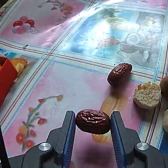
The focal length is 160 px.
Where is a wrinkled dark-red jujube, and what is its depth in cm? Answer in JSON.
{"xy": [93, 121], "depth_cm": 11.3}
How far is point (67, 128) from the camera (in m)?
0.098
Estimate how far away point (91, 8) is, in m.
0.277
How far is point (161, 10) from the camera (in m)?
0.243
